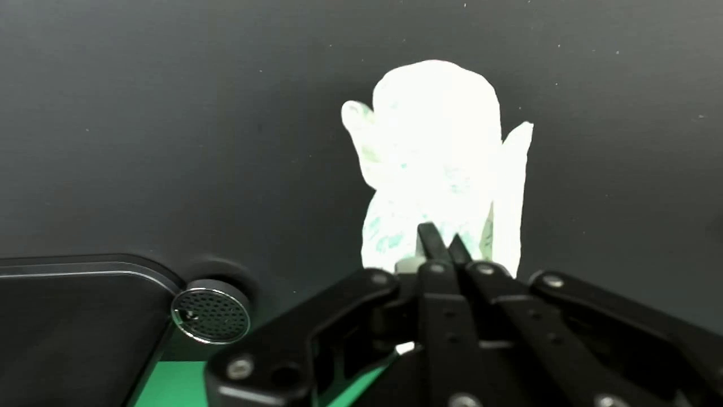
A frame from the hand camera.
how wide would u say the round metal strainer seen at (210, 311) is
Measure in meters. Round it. 0.09
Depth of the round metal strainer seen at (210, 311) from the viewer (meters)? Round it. 0.48
